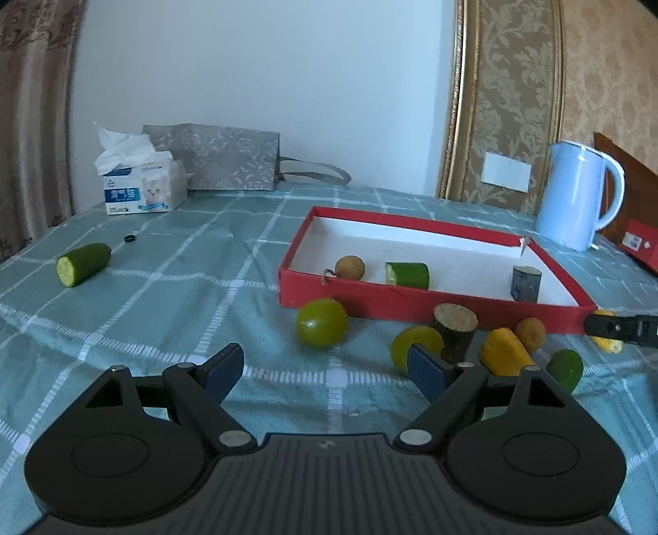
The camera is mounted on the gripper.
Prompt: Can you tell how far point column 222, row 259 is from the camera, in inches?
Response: 12.4 inches

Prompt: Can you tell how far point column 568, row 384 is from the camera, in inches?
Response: 6.0 inches

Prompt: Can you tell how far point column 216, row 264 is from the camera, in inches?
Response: 12.0 inches

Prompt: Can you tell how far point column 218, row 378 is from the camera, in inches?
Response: 4.3 inches

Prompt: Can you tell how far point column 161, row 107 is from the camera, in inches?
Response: 29.1 inches

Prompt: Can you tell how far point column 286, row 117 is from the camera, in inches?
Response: 30.5 inches

